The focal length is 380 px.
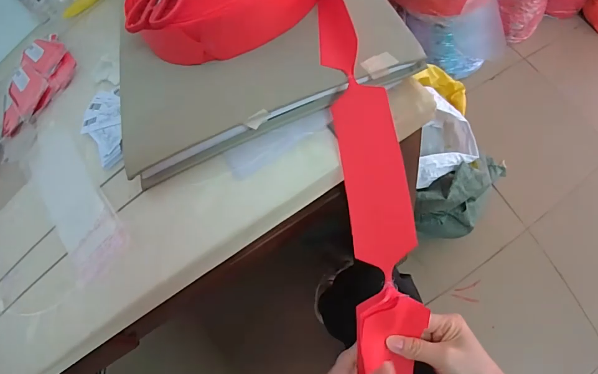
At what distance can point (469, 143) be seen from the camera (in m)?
0.78

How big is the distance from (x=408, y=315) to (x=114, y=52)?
0.57 m

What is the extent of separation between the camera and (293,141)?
40.0 cm

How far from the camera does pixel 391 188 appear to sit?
1.109ft

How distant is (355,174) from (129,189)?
0.865 feet

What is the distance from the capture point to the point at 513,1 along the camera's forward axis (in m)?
1.10

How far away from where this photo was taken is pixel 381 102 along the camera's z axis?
1.149 ft

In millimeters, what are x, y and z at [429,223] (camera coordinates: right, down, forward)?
(326, 88, 918)

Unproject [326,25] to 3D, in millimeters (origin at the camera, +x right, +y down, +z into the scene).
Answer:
(29, -184, 405)

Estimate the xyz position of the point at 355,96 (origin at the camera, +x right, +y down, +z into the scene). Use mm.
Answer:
(55, -89, 367)

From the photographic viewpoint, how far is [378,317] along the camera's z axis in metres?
0.31

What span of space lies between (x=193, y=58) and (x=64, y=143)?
9.76 inches

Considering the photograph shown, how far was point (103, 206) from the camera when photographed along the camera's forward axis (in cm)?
42.7

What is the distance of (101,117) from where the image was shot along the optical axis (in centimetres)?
47.5

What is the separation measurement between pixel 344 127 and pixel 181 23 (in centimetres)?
20.6

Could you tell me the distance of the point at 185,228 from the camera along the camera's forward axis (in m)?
0.39
